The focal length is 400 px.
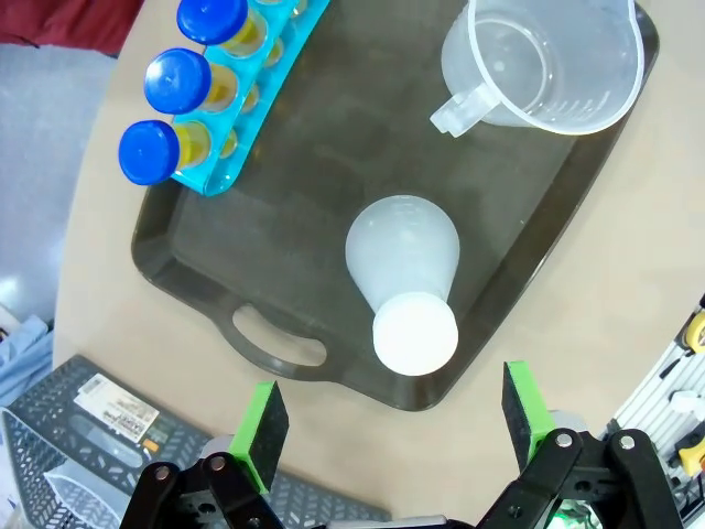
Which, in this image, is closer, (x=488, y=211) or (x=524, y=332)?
(x=488, y=211)

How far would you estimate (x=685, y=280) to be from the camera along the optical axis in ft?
0.982

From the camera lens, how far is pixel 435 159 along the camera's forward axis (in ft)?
0.912

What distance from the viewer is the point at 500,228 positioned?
29.3 centimetres

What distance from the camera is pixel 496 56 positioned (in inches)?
9.69

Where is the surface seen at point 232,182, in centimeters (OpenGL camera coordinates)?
(-9.0, 6.4, -27.8)

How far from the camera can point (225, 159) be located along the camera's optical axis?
247 millimetres

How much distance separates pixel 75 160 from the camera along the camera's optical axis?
3.954 feet

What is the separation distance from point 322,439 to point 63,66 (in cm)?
159.3

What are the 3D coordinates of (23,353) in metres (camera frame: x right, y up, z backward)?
(-1.189, -0.296, -1.053)

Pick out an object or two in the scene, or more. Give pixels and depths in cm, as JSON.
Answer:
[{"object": "flask", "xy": [401, 265], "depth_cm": 20.5}]

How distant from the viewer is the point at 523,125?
0.176 m

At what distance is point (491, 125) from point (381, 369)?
0.718 ft

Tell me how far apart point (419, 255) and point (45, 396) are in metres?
0.374

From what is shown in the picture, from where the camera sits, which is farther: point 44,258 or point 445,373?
point 44,258

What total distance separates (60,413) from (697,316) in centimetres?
79.4

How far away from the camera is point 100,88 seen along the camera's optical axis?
1109 mm

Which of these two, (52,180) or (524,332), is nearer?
(524,332)
